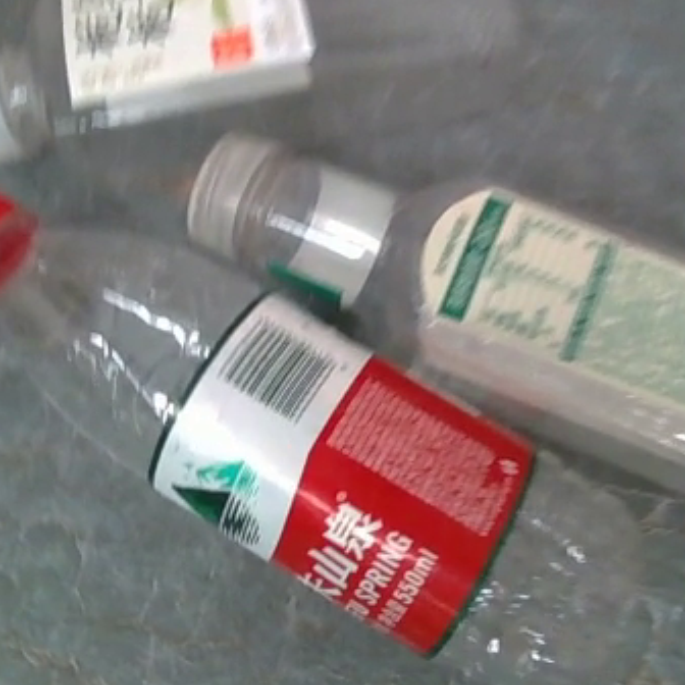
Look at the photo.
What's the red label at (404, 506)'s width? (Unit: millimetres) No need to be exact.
roughly 52mm
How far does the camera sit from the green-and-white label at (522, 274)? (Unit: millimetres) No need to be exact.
roughly 219mm
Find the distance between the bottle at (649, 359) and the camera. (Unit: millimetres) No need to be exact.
roughly 210mm
